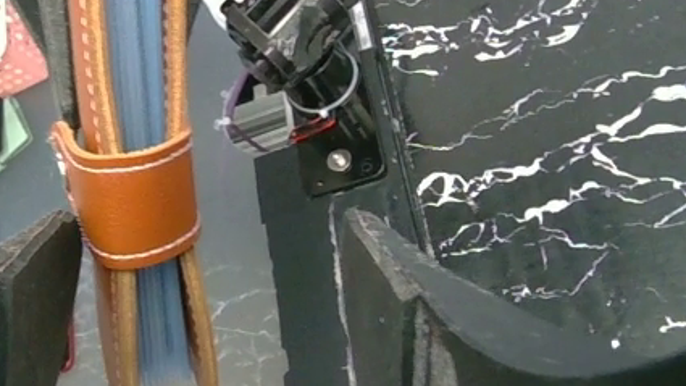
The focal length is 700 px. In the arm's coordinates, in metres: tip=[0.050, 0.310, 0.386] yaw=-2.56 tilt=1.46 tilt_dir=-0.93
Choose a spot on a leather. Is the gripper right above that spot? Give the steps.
Leather: pixel (129, 189)
Where the gripper would land: (206, 224)
Offset right in the image ≈ 0.001 m
Offset up in the image ≈ -0.007 m (measured parallel to the ground, though from here the point appears above the landing spot)
Image right, in the arm's axes = (cos(yaw), sin(yaw)) = (cos(-2.56), sin(-2.56)) = (-0.836, -0.549)
Image up, in the arm's axes = (-sin(yaw), cos(yaw)) = (0.549, -0.836)
Move = offset right × image right + offset up × image up = 0.001 × (-0.836, -0.549) + (-0.007) × (0.549, -0.836) = (-0.005, 0.005) m
Goal = tip + move = (0.050, 0.310) + (-0.005, 0.005) = (0.045, 0.315) m
Length of the move = √((-0.005)² + 0.005²) = 0.007 m
Lined up (within 0.02 m)? 0.007 < 0.02, so yes
